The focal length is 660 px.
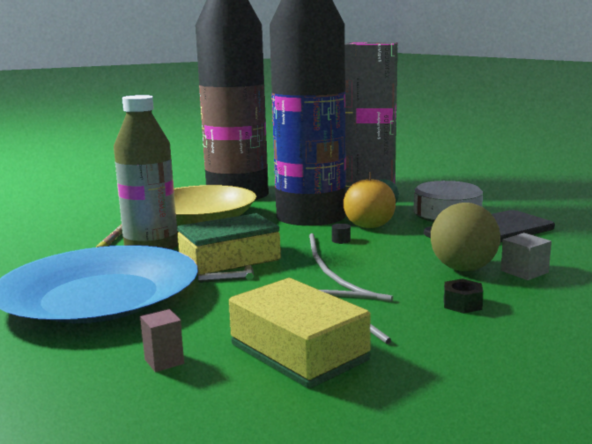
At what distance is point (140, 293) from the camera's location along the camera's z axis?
600 millimetres

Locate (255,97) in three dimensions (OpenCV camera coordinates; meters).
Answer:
(-0.054, -0.166, 0.885)

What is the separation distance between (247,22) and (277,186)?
0.22 metres

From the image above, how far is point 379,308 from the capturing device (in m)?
0.56

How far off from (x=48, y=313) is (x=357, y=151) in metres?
0.46

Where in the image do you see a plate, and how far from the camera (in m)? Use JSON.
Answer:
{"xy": [93, 284], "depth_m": 0.626}

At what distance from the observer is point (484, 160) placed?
3.744 feet

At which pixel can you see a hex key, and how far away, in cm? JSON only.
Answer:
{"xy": [227, 276], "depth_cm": 63.2}

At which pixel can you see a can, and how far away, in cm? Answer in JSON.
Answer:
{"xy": [443, 197], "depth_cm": 78.2}

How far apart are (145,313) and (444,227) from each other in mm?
280

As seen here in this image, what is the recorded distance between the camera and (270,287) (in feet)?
1.69

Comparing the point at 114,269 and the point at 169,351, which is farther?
the point at 114,269

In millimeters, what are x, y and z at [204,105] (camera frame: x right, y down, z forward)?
(-121, -156, 891)

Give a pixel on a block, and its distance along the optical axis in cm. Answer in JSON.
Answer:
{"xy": [162, 340], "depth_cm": 46.9}

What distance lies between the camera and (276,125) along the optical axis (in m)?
0.79

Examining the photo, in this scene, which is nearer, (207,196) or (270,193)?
(207,196)

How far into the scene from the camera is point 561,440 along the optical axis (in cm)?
37.8

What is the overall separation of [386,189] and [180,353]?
364 millimetres

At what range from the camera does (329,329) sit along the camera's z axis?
0.44 meters

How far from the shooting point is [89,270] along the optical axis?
65.1 centimetres

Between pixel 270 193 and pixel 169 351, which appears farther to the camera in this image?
pixel 270 193
